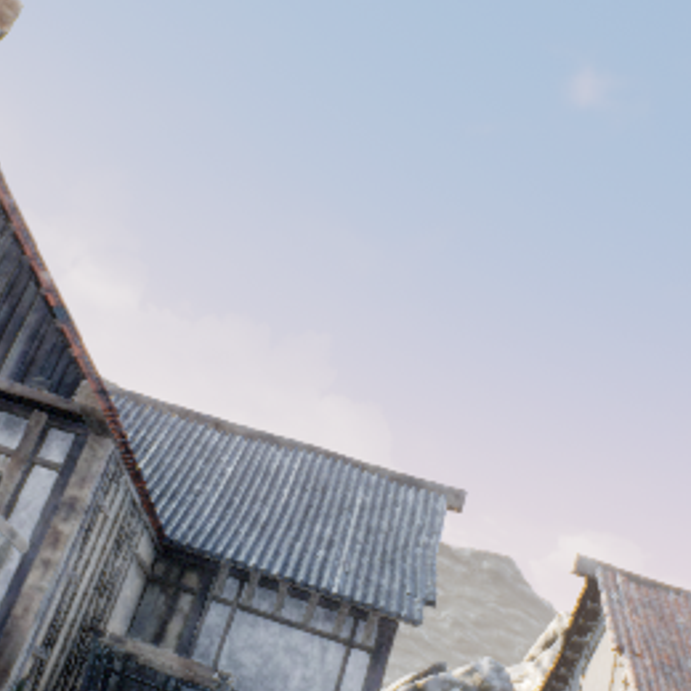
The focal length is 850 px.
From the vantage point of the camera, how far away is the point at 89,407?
27.8 ft

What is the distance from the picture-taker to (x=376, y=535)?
14.7 metres

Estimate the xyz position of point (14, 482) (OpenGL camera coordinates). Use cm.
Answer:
(-361, -150, -881)

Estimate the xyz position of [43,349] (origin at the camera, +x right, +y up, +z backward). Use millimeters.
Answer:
(-3436, -77, -9341)

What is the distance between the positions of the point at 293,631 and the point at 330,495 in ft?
8.94

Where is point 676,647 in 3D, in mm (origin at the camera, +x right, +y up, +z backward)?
(5800, -5438, -15270)

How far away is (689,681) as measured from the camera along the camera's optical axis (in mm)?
14463

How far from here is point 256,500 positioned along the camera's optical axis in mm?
14765

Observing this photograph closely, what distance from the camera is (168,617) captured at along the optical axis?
13.4 meters

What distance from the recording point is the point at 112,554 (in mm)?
10805

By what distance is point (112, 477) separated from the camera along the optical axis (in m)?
9.72

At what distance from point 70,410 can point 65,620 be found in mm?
2492

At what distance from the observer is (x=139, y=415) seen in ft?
53.5

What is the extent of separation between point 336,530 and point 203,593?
8.35 feet

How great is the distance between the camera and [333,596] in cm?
1301

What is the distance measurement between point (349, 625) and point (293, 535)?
1736 mm
